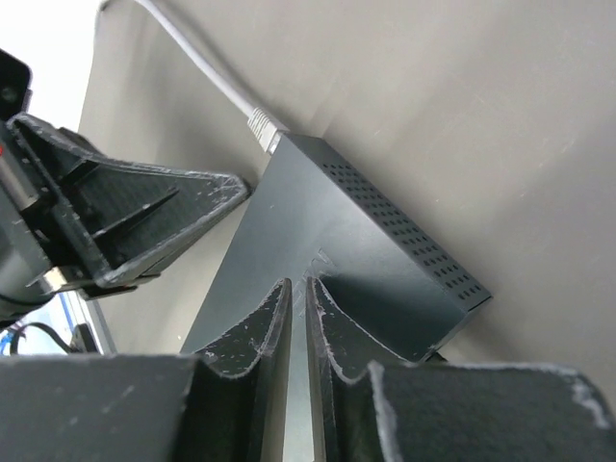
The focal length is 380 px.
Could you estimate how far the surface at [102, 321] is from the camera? 0.398 meters
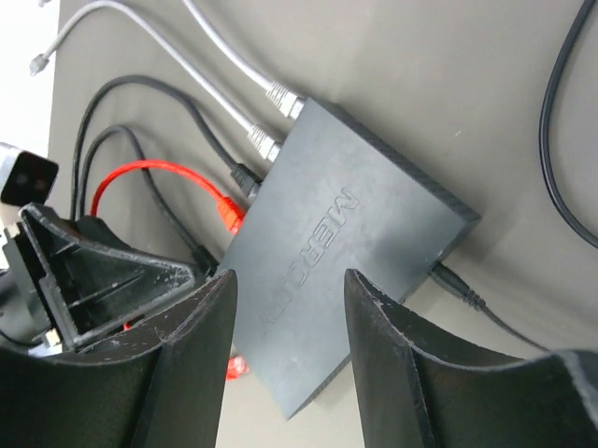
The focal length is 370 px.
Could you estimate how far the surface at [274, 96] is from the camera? 0.209 meters
